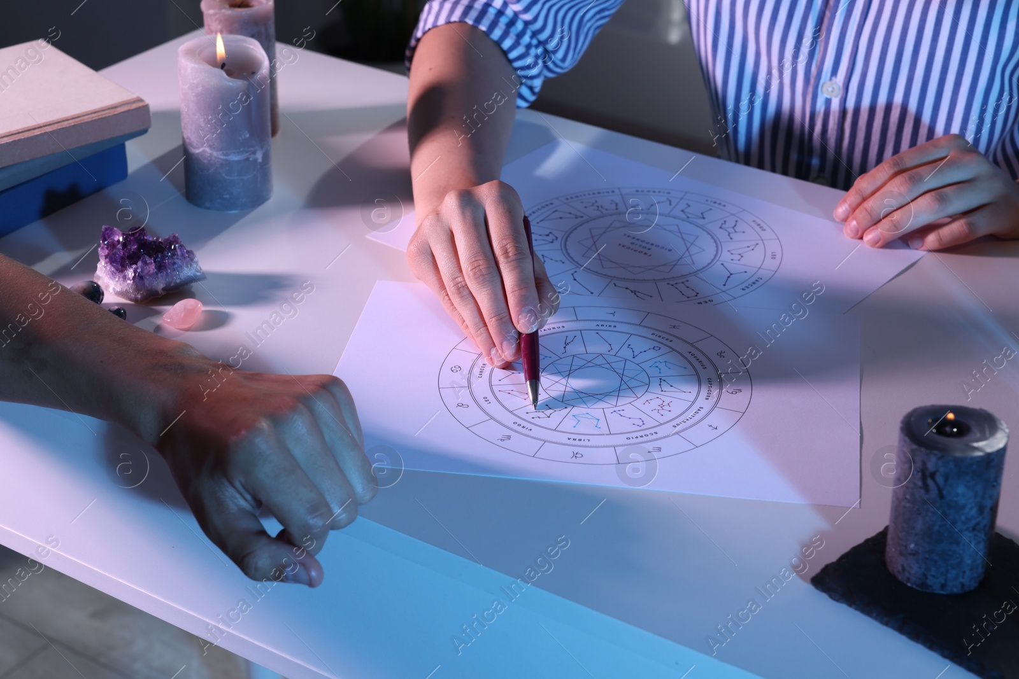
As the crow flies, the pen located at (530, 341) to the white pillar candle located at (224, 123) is 0.273 meters.
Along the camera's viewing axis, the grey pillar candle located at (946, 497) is 0.644 meters out.
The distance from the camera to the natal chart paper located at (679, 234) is 0.936 meters.
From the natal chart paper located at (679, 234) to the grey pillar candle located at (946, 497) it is 0.335 meters.
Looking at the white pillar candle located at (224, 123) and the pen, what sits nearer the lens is the pen.
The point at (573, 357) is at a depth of 0.813 meters.
